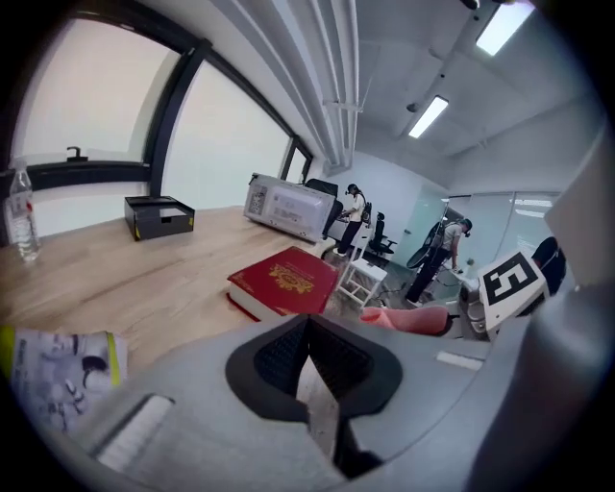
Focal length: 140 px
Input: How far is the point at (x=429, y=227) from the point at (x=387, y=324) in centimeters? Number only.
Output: 437.7
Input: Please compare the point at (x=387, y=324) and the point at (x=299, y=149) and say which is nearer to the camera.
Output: point at (x=387, y=324)
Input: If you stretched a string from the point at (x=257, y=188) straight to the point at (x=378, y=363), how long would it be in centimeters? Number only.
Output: 78.7
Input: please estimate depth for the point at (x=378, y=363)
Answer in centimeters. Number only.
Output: 4.5
